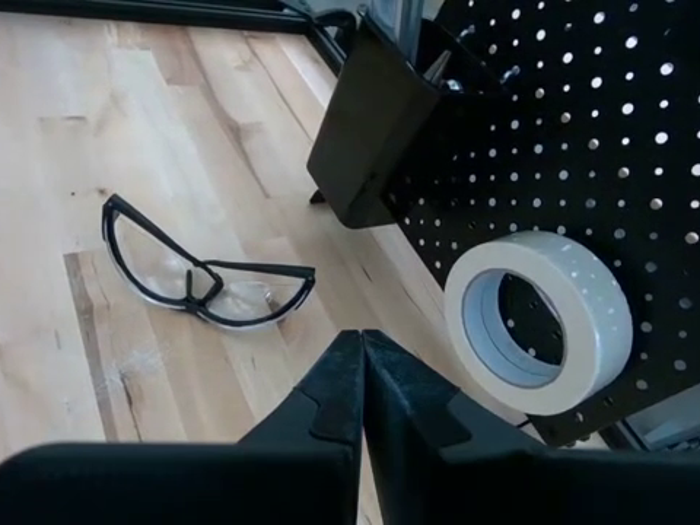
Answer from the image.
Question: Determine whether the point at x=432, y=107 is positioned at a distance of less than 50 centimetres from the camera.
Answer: yes

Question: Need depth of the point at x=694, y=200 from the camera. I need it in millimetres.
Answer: 259 millimetres

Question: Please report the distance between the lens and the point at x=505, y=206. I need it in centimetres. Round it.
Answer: 34 centimetres

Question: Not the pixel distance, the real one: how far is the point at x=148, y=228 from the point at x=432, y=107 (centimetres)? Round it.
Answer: 22 centimetres

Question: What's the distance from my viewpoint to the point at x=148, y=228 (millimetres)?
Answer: 349 millimetres

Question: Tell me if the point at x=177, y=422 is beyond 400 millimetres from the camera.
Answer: no

